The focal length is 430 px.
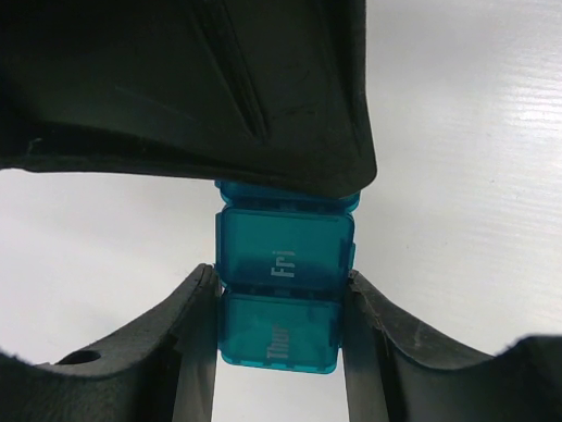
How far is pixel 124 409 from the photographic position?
5.7 centimetres

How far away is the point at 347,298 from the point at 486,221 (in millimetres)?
131

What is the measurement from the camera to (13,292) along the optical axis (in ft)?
1.26

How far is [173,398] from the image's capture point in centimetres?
8.0

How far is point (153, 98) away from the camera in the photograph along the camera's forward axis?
0.256ft

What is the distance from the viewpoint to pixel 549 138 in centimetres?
19.6

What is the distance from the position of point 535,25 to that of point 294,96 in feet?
0.53

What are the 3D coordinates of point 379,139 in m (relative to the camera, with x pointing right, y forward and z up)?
(0.053, 0.226, 0.038)

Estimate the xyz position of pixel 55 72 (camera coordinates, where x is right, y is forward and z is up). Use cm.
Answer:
(-3.5, 6.7, 2.1)

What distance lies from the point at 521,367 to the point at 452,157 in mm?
192

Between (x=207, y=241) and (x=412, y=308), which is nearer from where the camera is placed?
(x=412, y=308)

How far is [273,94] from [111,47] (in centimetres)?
3.1

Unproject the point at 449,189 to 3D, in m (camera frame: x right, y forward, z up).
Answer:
(0.087, 0.219, 0.011)

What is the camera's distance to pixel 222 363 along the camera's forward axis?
0.31 meters

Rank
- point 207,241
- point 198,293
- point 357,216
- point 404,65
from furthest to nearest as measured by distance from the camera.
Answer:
point 207,241, point 357,216, point 404,65, point 198,293

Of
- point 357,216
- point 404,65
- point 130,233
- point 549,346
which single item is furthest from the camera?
point 130,233

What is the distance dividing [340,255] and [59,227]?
289 millimetres

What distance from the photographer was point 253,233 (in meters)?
0.12

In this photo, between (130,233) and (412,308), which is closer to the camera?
(412,308)

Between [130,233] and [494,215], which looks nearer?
[494,215]

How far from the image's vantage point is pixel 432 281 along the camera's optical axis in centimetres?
23.5

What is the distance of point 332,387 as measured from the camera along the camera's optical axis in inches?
11.03
